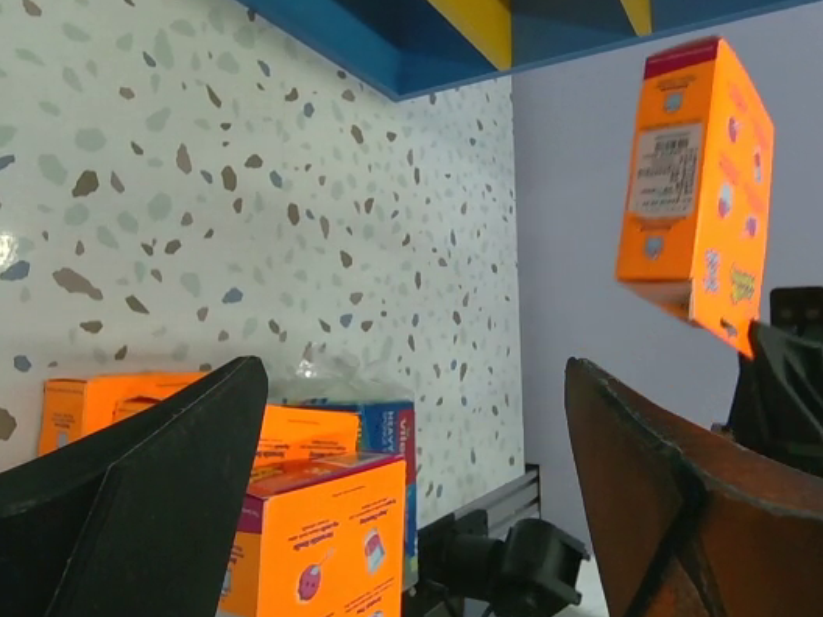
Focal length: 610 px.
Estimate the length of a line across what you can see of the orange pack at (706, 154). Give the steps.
Real span: about 14.9 cm
Opposite edges: (683, 320), (723, 39)
Span in pixels = sqrt((723 - 683)^2 + (320 - 39)^2) = 284 px
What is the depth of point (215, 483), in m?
0.113
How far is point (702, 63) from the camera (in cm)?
31.3
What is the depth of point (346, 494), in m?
0.282
